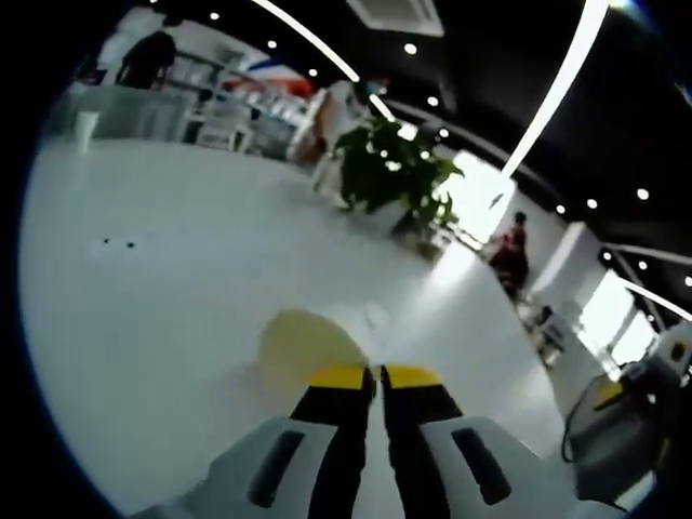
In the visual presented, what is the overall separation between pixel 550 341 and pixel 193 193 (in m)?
3.141

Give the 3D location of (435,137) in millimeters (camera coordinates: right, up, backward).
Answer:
(555, 1111, -1719)

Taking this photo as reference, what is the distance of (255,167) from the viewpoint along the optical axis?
650 millimetres

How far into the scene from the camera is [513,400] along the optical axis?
237mm

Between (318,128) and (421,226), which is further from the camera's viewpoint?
(318,128)

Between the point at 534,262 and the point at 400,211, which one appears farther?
the point at 534,262

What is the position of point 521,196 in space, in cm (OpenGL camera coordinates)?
(349.4, 162.6, -434.2)

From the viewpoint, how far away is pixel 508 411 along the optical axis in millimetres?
212

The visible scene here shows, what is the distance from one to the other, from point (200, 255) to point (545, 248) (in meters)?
5.863

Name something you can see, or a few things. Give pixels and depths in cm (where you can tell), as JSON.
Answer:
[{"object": "white worktop", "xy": [162, 281]}, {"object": "paper cup", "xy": [306, 344], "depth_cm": 10.4}]

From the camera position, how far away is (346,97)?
1.077 metres

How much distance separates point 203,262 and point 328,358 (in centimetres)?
17.4

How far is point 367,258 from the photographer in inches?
16.59

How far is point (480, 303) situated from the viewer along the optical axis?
0.565 m

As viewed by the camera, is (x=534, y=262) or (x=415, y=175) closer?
(x=415, y=175)

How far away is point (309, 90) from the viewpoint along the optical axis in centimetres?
408.8

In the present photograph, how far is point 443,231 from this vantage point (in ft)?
2.106

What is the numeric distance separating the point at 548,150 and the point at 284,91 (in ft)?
17.261
